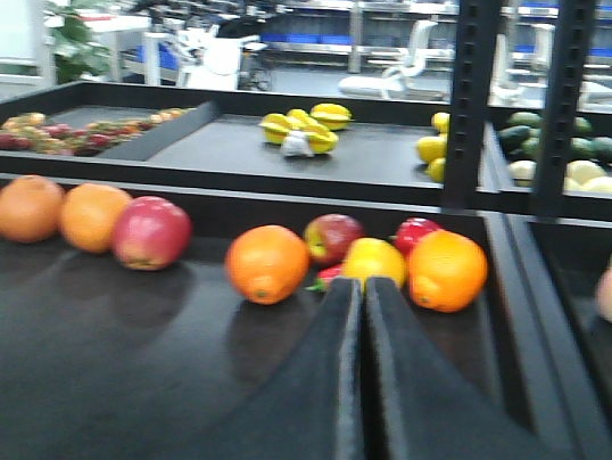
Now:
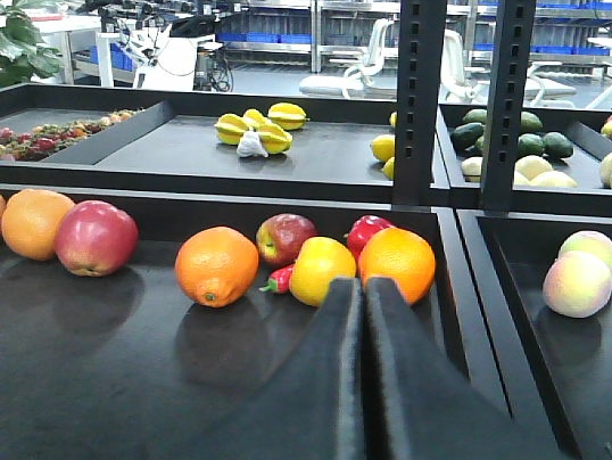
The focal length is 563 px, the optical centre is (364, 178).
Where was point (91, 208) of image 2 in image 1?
[147, 204]
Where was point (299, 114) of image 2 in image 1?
[343, 114]
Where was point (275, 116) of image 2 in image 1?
[319, 116]
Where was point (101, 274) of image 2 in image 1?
[155, 269]
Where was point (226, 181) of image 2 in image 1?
[274, 180]
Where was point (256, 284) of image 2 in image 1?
[305, 282]
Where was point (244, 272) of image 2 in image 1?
[293, 271]
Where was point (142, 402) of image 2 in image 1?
[197, 395]
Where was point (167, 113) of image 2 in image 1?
[214, 112]
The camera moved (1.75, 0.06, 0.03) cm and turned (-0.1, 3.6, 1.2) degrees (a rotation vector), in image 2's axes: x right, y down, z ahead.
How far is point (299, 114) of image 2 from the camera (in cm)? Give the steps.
In image 1: (343, 114)
Lens distortion: small
Corrected for the turn = (343, 114) rotated by (0.1, -3.6, -1.2) degrees = (306, 114)
Shift in x = 306 - 299 = 7 px, too small to triangulate
Depth ≈ 146.3 cm
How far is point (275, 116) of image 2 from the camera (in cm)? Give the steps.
In image 1: (319, 116)
Lens distortion: small
Corrected for the turn = (319, 116) rotated by (0.1, -3.6, -1.2) degrees = (282, 116)
Shift in x = 282 - 275 = 7 px, too small to triangulate
Depth ≈ 144.7 cm
